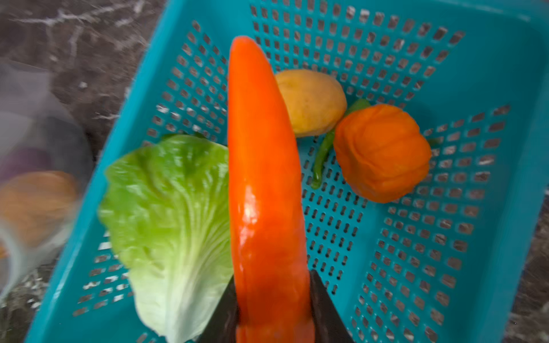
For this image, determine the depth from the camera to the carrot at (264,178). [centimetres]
6.7
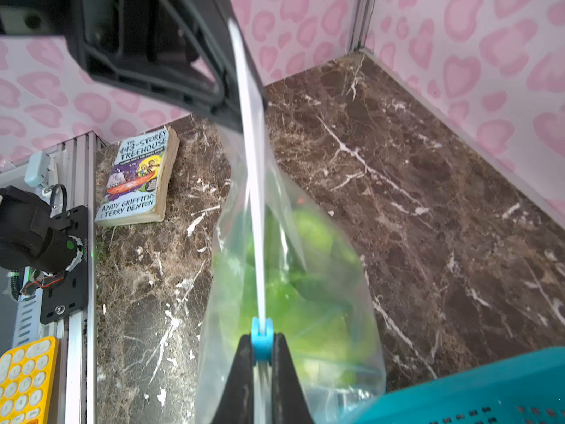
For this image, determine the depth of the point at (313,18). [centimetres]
59.1
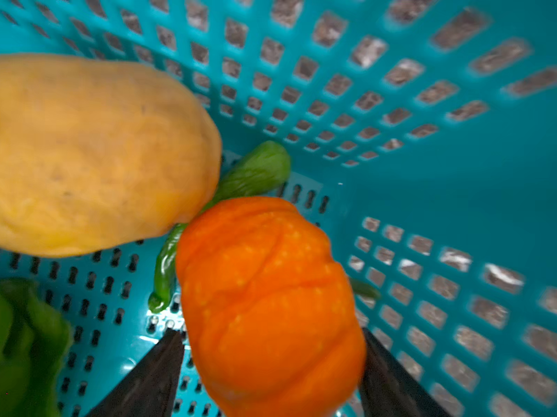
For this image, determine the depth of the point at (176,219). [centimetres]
7.8
